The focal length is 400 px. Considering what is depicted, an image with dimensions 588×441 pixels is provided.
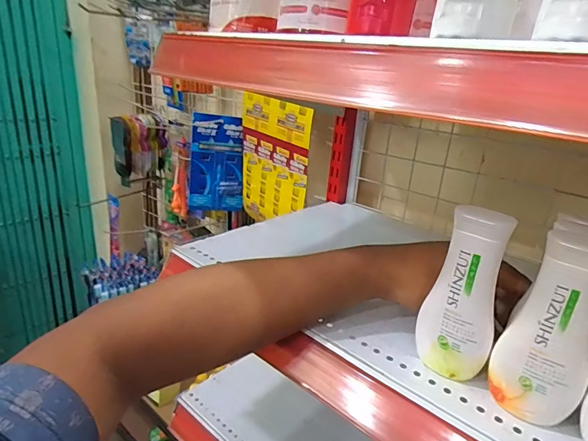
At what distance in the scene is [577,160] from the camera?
19.84 inches

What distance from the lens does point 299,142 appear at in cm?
70.7

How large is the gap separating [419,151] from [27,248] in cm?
123.5

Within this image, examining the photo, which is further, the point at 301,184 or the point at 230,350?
the point at 301,184

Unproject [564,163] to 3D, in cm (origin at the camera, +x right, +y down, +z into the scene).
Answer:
(34.6, -7.3, 51.5)

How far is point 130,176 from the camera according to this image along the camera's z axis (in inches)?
44.64

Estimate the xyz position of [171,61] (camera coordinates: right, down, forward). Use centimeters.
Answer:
(-12.1, -15.7, 40.0)

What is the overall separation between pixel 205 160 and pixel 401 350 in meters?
0.64

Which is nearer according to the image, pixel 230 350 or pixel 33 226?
pixel 230 350

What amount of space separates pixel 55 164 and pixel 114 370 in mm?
1203

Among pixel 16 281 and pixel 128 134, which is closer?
pixel 128 134

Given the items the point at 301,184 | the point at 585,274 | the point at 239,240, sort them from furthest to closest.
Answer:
the point at 301,184 > the point at 239,240 > the point at 585,274

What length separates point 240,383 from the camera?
2.013 ft

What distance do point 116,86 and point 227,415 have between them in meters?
1.05

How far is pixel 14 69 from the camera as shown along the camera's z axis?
1172 mm

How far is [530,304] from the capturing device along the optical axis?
0.887 ft

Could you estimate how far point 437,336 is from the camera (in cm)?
31.8

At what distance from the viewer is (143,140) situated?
1.10 metres

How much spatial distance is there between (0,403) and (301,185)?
552 mm

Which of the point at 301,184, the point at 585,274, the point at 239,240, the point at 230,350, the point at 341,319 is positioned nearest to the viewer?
the point at 585,274

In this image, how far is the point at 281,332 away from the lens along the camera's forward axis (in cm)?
35.4

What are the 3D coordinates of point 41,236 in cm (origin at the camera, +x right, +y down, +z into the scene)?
(-81.1, 5.1, 128.8)

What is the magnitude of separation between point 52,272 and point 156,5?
0.91m
